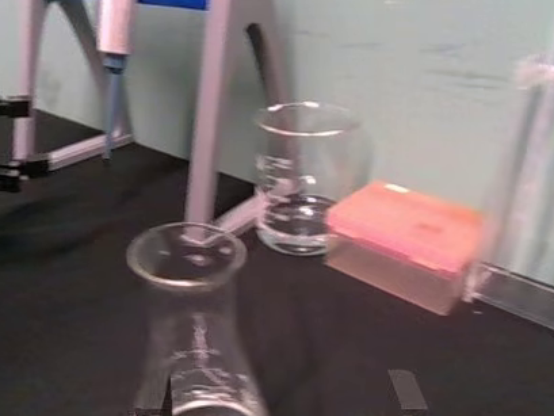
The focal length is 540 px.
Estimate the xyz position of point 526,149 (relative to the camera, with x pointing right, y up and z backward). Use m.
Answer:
(0.193, 0.045, -0.420)

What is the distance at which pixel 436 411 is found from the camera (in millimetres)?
329

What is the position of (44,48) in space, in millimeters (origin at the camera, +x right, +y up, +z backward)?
(-353, 243, -795)

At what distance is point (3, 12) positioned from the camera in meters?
0.83

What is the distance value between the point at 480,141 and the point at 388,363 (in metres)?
0.20

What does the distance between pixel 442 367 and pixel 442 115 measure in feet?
0.70

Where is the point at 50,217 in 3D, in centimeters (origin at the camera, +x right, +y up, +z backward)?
(-23.1, -1.0, -53.4)

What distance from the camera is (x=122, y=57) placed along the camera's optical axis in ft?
1.57

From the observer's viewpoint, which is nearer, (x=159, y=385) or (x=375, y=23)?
(x=159, y=385)

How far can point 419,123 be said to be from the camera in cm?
47.5

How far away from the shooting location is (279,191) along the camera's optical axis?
1.511 feet

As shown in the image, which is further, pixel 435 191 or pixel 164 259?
pixel 435 191

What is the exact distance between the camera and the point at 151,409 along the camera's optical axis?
14.5cm

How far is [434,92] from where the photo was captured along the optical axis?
45.8 centimetres

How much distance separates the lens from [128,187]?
0.60 meters

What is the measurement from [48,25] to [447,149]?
606 mm

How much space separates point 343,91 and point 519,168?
172 millimetres

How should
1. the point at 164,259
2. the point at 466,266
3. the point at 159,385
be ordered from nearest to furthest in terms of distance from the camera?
the point at 159,385
the point at 164,259
the point at 466,266

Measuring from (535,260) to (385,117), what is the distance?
0.584 feet

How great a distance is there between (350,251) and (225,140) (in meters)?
0.25

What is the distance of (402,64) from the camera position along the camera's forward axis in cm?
46.4

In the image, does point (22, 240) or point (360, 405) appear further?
point (22, 240)

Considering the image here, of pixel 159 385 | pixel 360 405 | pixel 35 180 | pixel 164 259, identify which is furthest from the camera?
pixel 35 180
